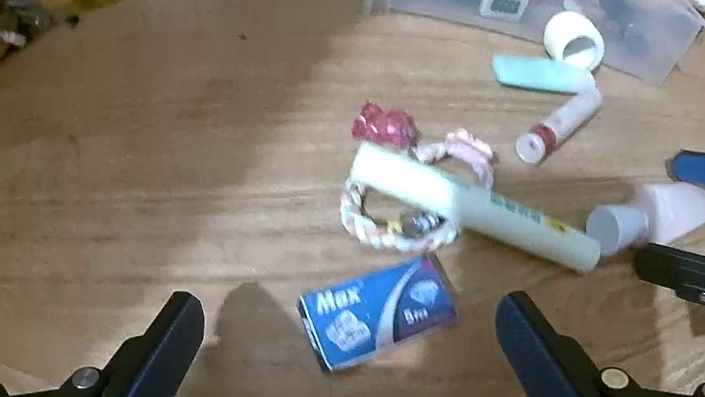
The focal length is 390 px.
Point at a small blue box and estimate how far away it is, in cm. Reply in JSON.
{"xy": [352, 319], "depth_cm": 12.2}
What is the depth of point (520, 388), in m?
0.117
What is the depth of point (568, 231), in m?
0.138
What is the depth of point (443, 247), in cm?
14.9
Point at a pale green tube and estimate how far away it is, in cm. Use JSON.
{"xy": [473, 206], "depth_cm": 13.8}
